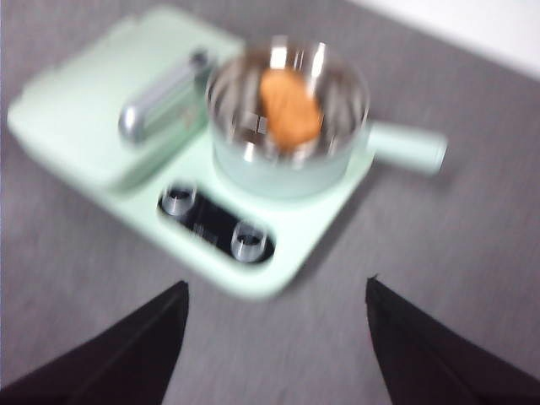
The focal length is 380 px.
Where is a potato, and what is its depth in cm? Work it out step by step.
Position in the image: (289, 107)
Edge pixels: (264, 114), (316, 103)
Apparent span = √((316 - 264)² + (114 - 103)²) = 53 px
Real span ≈ 5.3 cm
Depth = focal length × real span / apparent span = 380 × 5.3 / 53 = 38.0 cm
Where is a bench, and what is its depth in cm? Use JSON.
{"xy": [439, 253], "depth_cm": 44.0}
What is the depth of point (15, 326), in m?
0.378
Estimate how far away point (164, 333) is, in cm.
10.1
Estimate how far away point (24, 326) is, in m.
0.378
